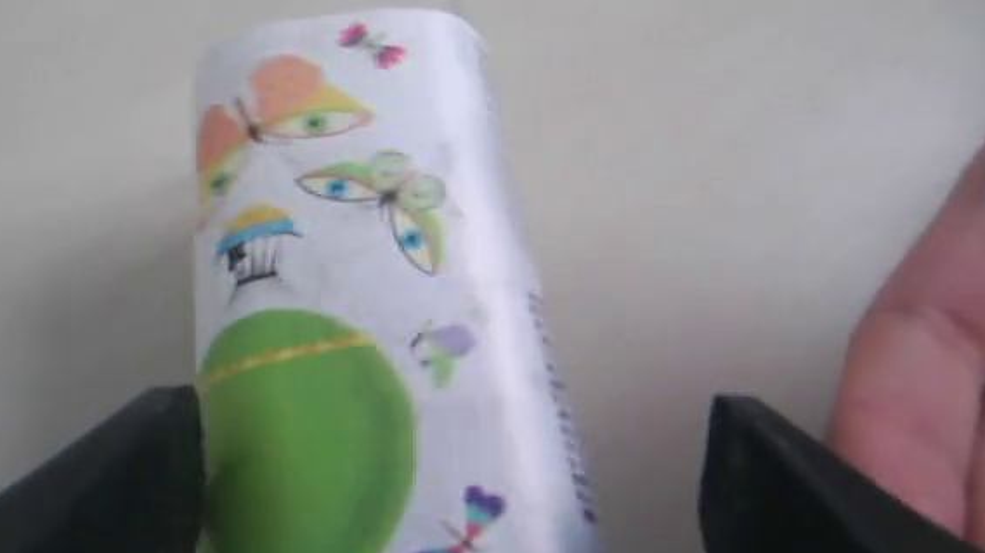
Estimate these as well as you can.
which way to nudge the arm for the small bottle near [375, 351], left or right left
Tell me the along-axis distance from the gripper's tips to the small bottle near [375, 351]. Round it. Spell it out. one centimetre
